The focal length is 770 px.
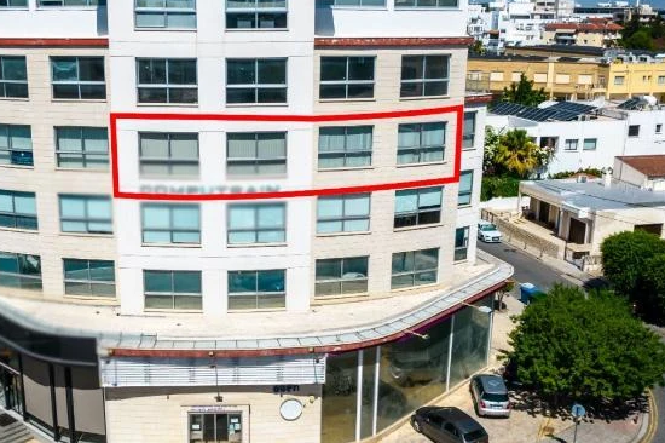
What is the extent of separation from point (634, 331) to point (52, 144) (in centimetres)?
2710

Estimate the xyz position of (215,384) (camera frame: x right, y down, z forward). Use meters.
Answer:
(-4.72, 6.54, 30.86)

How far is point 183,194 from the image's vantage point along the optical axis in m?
32.1

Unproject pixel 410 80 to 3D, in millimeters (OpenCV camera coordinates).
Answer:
(3350, -6150, 34225)

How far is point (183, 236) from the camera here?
32.8m

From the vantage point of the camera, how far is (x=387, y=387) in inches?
1377

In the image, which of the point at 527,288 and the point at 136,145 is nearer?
the point at 136,145

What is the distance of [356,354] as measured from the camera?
107 ft

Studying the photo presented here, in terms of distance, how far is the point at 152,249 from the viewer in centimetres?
3294

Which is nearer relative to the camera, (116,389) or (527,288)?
(116,389)

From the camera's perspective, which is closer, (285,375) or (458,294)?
(285,375)

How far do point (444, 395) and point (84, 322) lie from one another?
18.3 meters

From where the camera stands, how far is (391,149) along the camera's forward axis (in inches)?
1355

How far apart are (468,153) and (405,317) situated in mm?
9039

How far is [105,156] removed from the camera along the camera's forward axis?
107 ft

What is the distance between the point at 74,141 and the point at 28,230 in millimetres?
4876

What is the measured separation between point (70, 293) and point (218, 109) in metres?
11.0

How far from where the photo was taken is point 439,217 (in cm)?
3695

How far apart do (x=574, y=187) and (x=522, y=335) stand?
39585 millimetres

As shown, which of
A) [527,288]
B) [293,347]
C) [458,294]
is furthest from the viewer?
[527,288]

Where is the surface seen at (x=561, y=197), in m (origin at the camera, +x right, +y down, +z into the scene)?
(19.64, -2.04, 68.86)

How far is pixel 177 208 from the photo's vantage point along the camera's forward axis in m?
32.5

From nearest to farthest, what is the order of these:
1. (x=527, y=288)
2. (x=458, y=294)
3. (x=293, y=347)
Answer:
(x=293, y=347) < (x=458, y=294) < (x=527, y=288)
